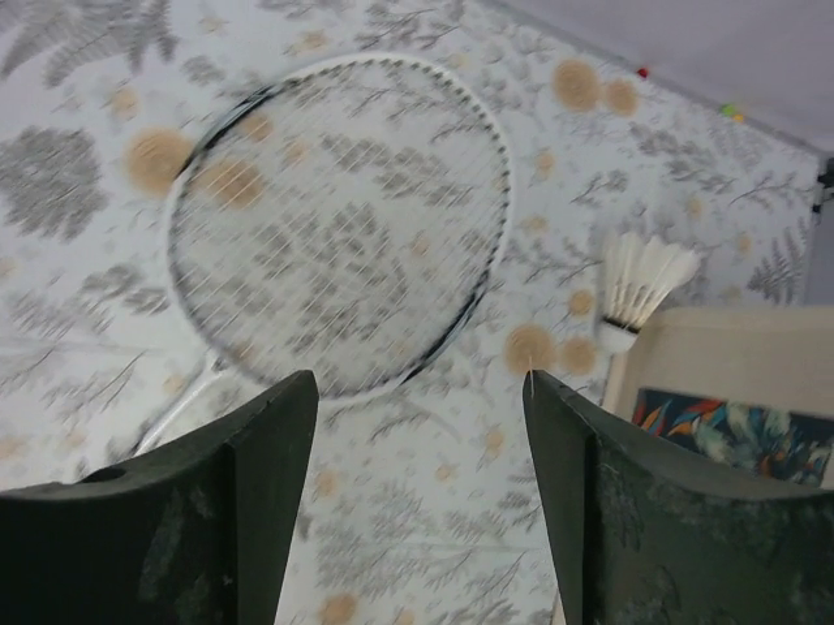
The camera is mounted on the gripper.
To bring the white shuttlecock and the gripper together by moving only the white shuttlecock, which way should it go in the camera view: right or left?
left
If a scanner read the photo column by column starting from the left, which would it reach first: the strung racket or the white shuttlecock?
the strung racket
Gripper shoves the strung racket sideways, camera view: which way does it go, left or right?
left
